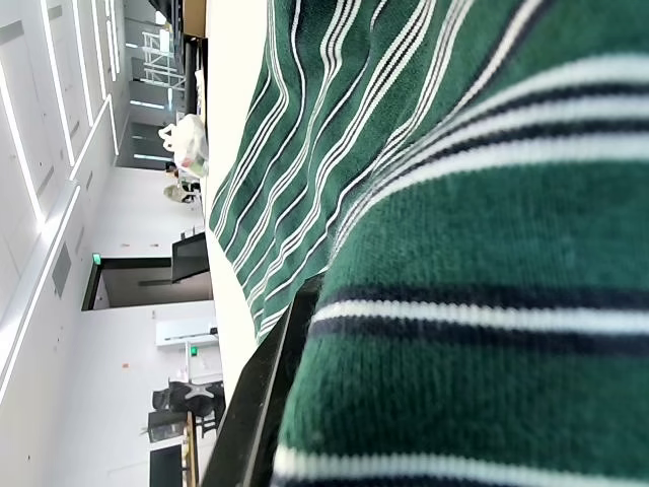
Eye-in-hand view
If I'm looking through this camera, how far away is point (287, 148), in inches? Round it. It's 7 inches away.
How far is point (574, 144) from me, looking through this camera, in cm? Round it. It's 7 centimeters away.
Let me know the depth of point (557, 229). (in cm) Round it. I'd say 7 centimeters.
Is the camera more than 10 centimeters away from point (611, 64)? nope
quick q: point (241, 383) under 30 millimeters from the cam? nope
